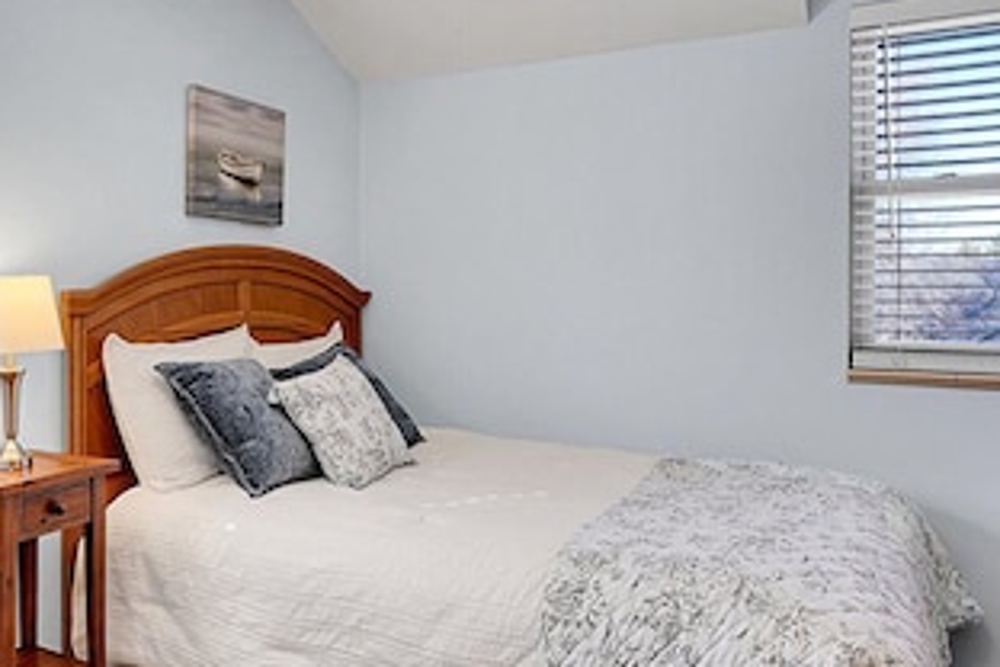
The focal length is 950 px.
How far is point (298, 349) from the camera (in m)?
3.488
